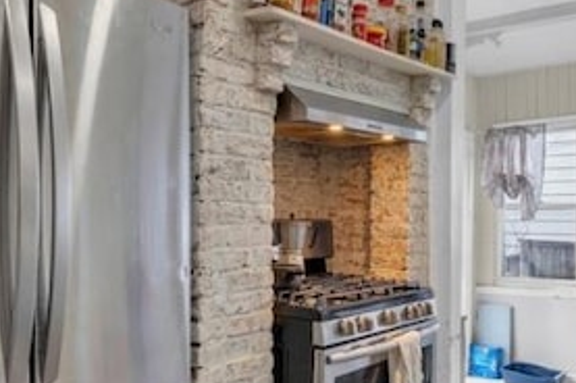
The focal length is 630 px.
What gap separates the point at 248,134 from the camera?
2152mm

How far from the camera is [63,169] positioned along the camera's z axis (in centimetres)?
158

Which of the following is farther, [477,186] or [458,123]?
[477,186]

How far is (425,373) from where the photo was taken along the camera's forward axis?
2639mm

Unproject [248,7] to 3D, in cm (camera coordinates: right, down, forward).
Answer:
(-12, -61, 215)

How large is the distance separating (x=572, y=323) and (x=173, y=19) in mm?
4517

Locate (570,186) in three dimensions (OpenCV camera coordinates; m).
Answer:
(2.57, -0.05, 5.41)

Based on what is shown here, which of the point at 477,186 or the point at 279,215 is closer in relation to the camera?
the point at 279,215

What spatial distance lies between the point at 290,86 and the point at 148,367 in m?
1.08

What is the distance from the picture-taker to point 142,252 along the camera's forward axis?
1801 millimetres

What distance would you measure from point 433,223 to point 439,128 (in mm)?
475

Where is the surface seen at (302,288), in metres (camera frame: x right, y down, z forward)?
(0.07, 0.38, 2.47)

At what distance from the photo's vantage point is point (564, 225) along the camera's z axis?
17.9 ft

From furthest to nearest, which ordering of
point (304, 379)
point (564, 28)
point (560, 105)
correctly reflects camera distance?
point (560, 105), point (564, 28), point (304, 379)

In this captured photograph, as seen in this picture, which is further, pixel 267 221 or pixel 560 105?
pixel 560 105

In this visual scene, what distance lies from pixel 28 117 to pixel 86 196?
25 cm

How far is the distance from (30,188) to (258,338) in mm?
964

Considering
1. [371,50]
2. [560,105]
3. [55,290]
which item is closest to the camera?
[55,290]

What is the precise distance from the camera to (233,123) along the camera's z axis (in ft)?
6.91

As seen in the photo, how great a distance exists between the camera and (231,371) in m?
2.06

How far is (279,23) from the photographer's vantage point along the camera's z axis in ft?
7.04

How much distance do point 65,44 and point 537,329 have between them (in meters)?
4.83

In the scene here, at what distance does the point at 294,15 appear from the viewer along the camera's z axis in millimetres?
2113
